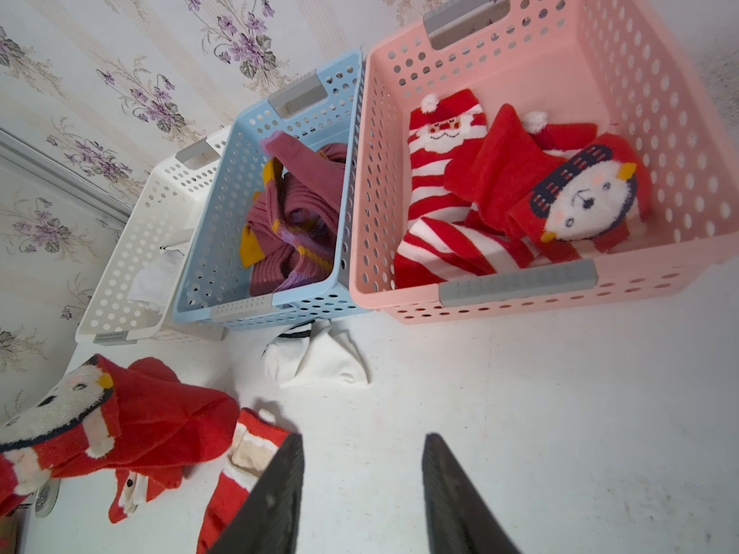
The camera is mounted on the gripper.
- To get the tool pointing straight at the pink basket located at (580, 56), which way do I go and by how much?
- right: 218 millimetres / up: 127 millimetres
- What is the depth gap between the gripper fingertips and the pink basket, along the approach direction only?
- 306 millimetres
